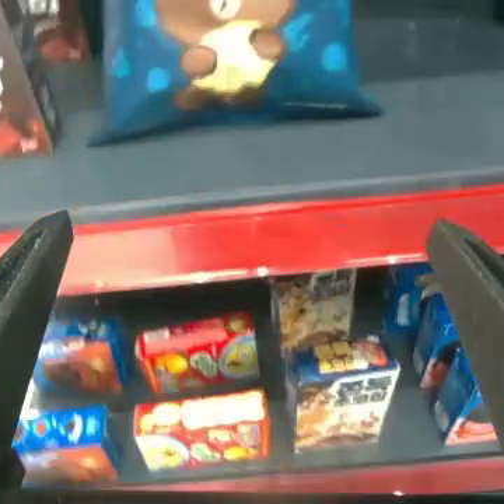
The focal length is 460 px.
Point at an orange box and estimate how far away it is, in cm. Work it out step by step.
Pixel: (202, 431)
Opposite edges: (136, 439), (268, 422)
Apparent size = sqrt((268 - 136)**2 + (439 - 422)**2) = 133 px
True size ~ 15.3 cm
Depth = focal length * true size / apparent size = 460 * 15.3 / 133 = 52.9 cm
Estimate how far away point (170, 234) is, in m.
0.27
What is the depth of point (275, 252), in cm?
27.2
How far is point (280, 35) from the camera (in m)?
0.27
